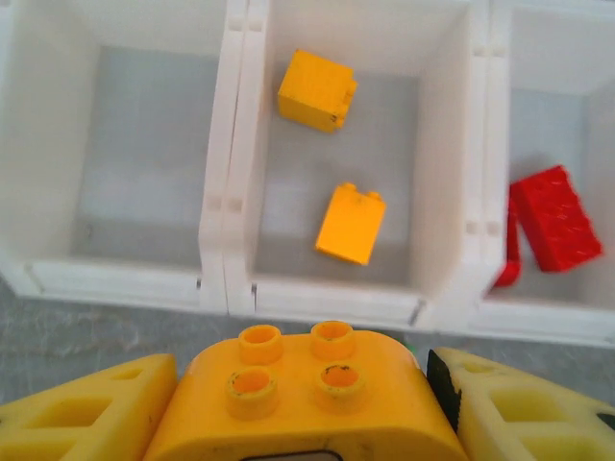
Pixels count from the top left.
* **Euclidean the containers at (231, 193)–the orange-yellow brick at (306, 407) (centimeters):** 12.4
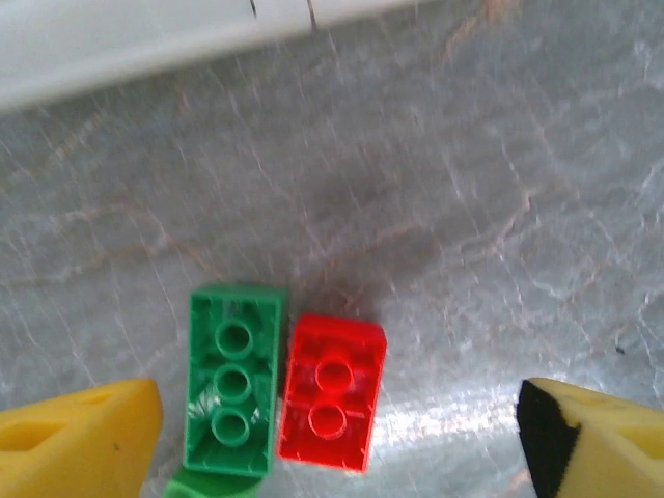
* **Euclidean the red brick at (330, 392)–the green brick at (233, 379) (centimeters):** 3.6
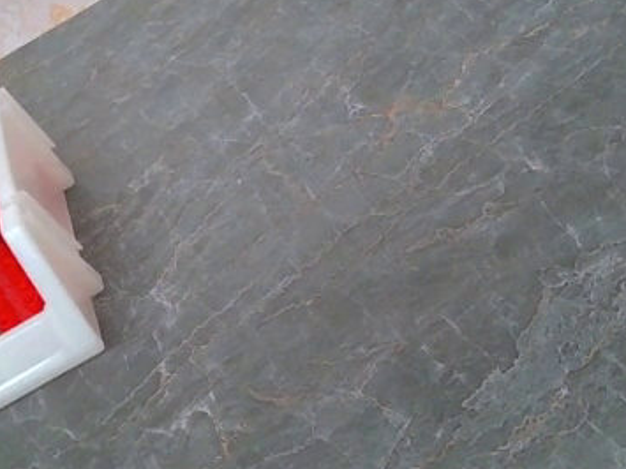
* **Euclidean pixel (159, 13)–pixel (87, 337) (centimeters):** 27.8
